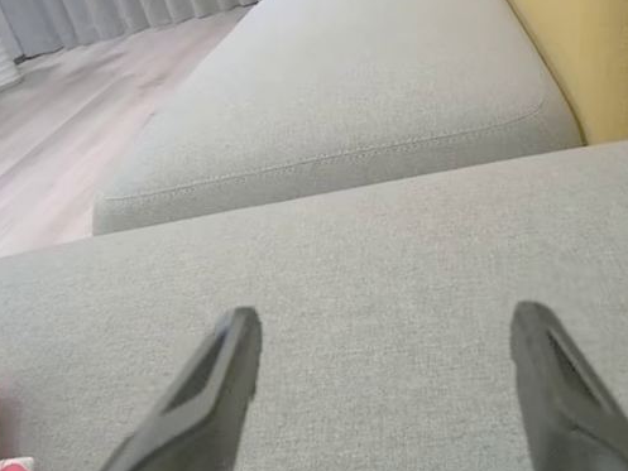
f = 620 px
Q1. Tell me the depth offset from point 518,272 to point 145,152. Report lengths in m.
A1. The depth of point 145,152 exceeds that of point 518,272 by 0.447 metres.

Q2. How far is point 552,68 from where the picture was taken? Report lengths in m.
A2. In camera coordinates, point 552,68 has a depth of 0.748 metres.

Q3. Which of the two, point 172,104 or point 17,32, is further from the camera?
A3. Of point 172,104 and point 17,32, the one farther from the camera is point 17,32.

